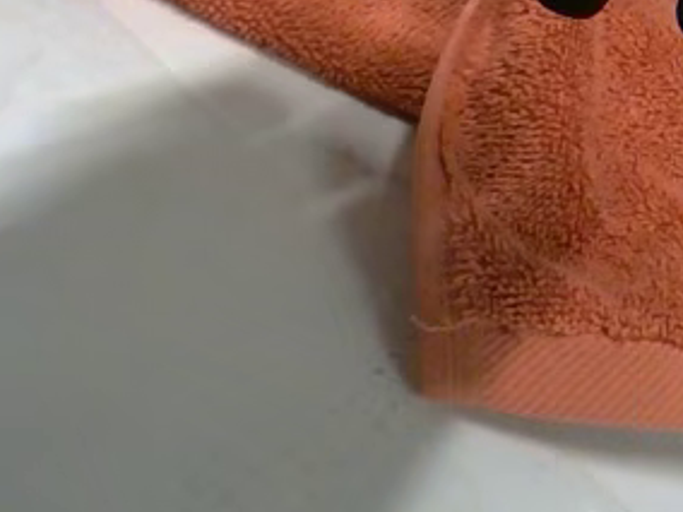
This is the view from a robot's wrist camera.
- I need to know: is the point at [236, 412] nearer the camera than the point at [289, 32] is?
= Yes
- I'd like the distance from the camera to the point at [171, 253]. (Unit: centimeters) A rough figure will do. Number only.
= 17
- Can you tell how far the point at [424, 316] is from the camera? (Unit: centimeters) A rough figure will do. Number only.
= 19
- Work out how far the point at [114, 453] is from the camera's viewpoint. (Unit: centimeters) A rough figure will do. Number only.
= 14
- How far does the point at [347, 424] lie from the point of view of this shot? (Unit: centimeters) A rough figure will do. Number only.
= 17
